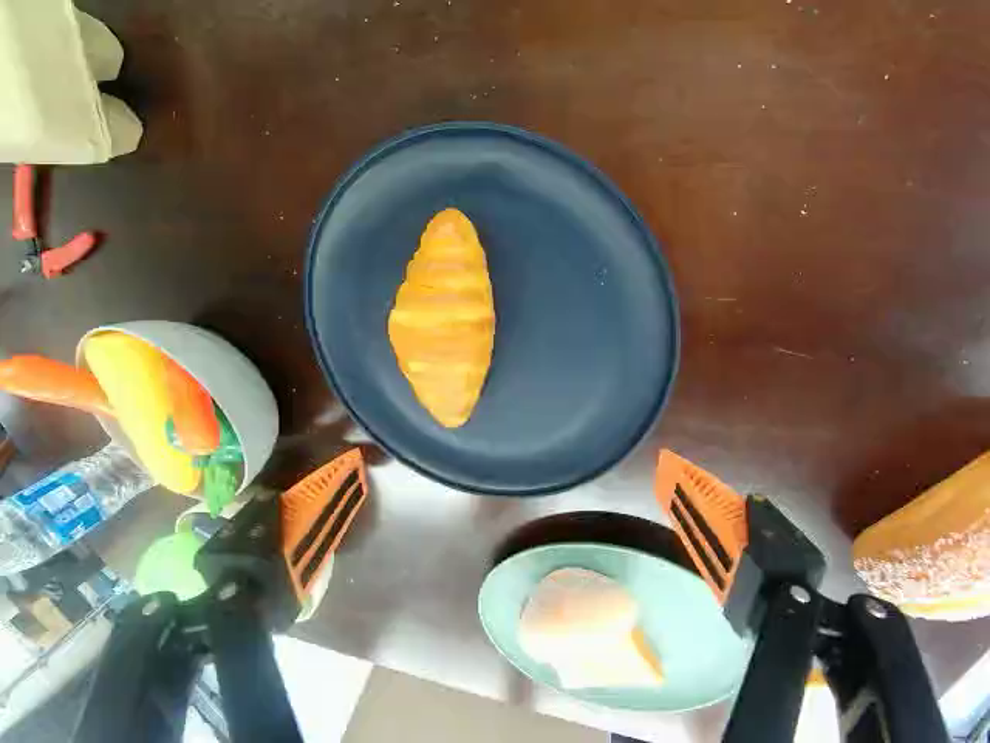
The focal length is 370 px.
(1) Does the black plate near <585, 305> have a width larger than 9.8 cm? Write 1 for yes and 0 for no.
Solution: 1
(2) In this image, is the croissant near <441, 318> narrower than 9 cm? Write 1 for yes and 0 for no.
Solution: 1
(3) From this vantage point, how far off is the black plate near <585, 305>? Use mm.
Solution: 225 mm.
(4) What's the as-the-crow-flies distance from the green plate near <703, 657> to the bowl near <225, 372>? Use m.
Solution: 0.476 m.
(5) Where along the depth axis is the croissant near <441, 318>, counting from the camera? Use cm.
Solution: 21.1 cm.
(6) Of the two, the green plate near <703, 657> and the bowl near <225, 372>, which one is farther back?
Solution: The green plate.
